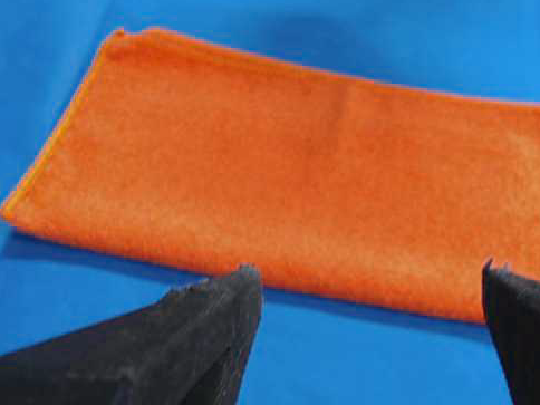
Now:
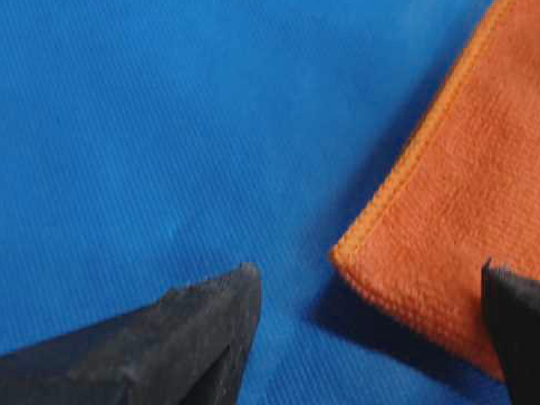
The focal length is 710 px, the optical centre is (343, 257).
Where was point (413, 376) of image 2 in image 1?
[53, 261]
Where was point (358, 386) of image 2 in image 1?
[25, 271]
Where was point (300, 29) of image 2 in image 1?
out of view
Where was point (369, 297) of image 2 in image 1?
[19, 227]
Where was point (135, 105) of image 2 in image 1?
out of view
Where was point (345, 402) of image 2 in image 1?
[19, 279]
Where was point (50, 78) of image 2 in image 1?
out of view
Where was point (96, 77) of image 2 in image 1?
out of view
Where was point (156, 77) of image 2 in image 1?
out of view
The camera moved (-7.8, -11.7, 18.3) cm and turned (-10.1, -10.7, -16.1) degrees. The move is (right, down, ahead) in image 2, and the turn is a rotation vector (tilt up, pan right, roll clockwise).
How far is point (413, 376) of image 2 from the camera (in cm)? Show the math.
Match in image 1: (53, 261)
Lens distortion: small
With the camera's turn undone = (53, 261) rotated by (10.1, 10.7, 16.1) degrees = (219, 79)
Parallax in y = 79 - 376 = -297 px
Pixels from centre = 79 - 257 = -178 px
Depth = (focal length × move down - pixels from centre × move ahead) / parallax = (710 × (-11.7) - (-178) × 18.3) / (-297) = (-8307 - (-3257.4)) / (-297) = -5049.6 / (-297) = 17.0 cm
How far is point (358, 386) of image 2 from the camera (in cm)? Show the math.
Match in image 1: (25, 271)
Lens distortion: small
With the camera's turn undone = (25, 271) rotated by (10.1, 10.7, 16.1) degrees = (192, 81)
Parallax in y = 81 - 386 = -305 px
Pixels from centre = 81 - 257 = -176 px
Depth = (focal length × move down - pixels from centre × move ahead) / parallax = (710 × (-11.7) - (-176) × 18.3) / (-305) = (-8307 - (-3220.8)) / (-305) = -5086.2 / (-305) = 16.7 cm
